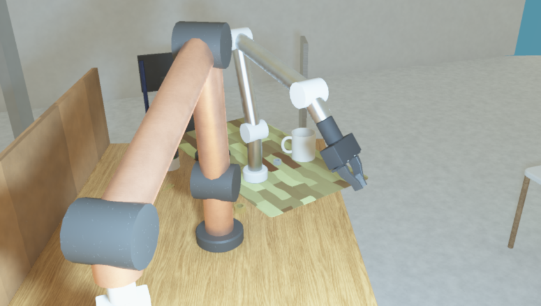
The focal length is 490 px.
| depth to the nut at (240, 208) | 4.6 ft |
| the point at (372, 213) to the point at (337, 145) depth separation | 5.9 ft |
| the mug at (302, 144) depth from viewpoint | 5.4 ft |
